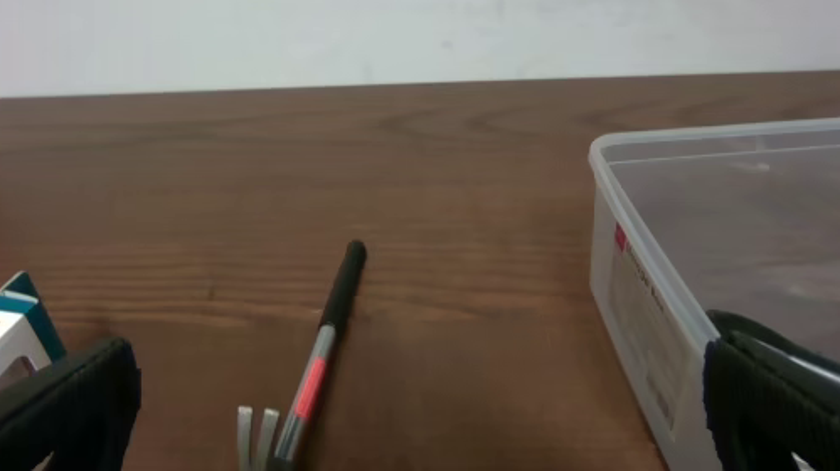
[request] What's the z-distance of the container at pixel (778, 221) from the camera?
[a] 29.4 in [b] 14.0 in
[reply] [b]
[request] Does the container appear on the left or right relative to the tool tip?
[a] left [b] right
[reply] [b]
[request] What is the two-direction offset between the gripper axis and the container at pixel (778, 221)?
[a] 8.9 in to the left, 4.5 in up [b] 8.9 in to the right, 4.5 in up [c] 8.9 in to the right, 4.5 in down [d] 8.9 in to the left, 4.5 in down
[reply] [c]
